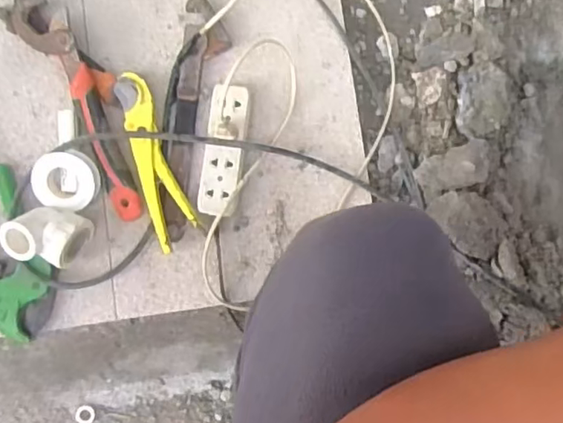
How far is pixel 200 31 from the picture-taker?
2.104 ft

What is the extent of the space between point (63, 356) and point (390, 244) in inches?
18.00

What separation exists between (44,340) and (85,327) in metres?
0.046

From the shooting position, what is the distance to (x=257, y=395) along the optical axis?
0.366 m

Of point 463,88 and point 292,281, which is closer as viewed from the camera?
point 292,281

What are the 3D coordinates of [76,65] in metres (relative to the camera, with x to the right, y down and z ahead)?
(-0.225, -0.163, 0.649)

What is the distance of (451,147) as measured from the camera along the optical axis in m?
0.637

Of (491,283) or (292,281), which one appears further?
(491,283)

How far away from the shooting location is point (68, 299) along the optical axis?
0.655 m

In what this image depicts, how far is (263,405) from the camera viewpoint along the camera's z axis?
36.0cm

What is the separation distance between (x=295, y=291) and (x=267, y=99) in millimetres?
350

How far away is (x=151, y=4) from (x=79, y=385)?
0.443 metres

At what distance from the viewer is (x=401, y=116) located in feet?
2.175

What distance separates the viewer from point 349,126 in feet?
2.151

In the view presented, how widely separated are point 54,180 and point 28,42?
0.525ft

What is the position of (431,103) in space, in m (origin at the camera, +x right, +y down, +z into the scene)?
(0.175, -0.125, 0.655)

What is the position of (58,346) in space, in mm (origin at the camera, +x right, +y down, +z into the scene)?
(-247, 149, 663)

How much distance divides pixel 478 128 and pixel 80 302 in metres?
0.481

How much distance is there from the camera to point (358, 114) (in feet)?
2.165

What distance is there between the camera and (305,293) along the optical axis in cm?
35.8
